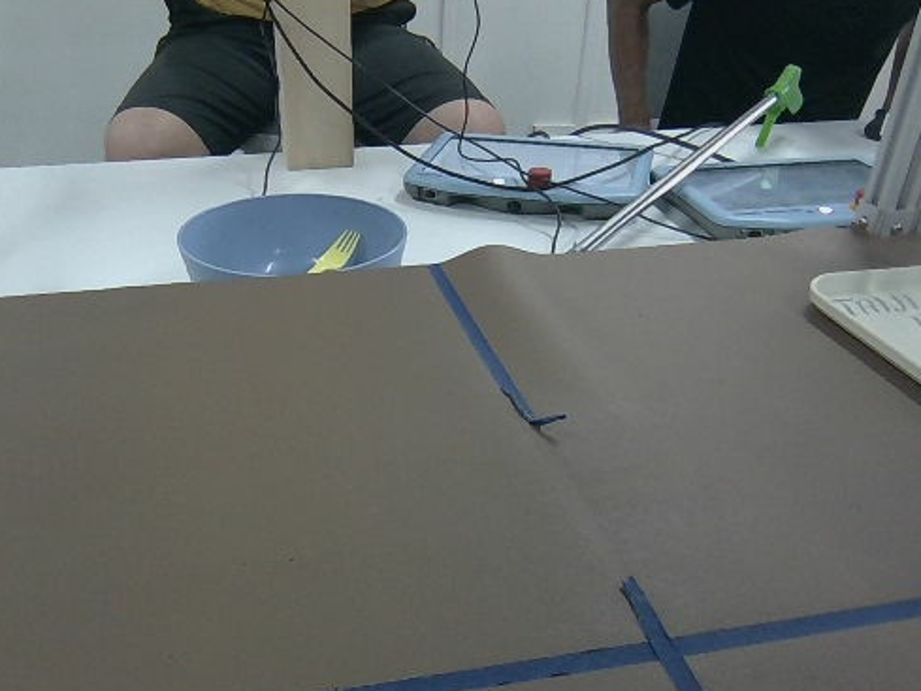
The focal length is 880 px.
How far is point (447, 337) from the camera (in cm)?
57.6
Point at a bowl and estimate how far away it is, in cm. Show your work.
Location: (275, 236)
Endpoints: (177, 243), (403, 225)
Size in pixels = sqrt((403 - 177)^2 + (243 - 225)^2) = 227 px
Real size ≈ 19.6 cm
Depth = focal length * real size / size in pixels = 880 * 19.6 / 227 = 76.0 cm
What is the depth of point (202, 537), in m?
0.41
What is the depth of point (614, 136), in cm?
127.8
